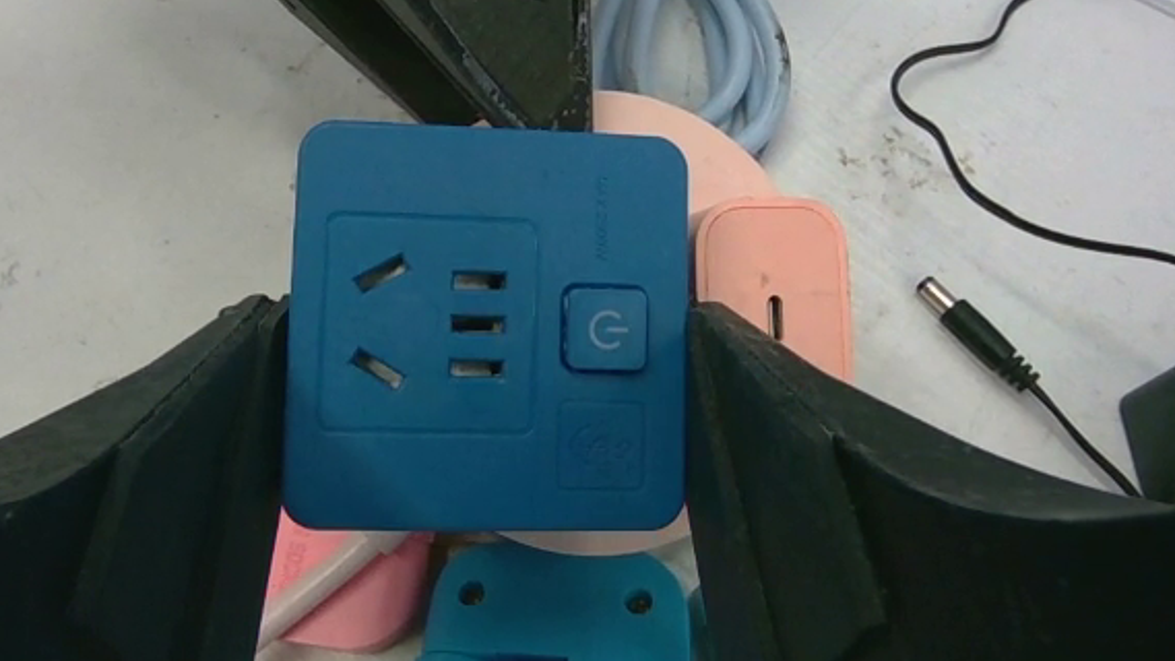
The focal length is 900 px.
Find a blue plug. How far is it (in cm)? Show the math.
Pixel: (492, 244)
Endpoints: (481, 530), (493, 130)
Size in the image = √((493 - 481)² + (530 - 130)²) = 400 px
Real size ≈ 5.6 cm
Depth = focal length · real size / size in the image = 900 · 5.6 / 400 = 12.6 cm
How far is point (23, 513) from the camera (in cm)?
6.4
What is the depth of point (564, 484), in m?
0.12
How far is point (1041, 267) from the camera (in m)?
0.24
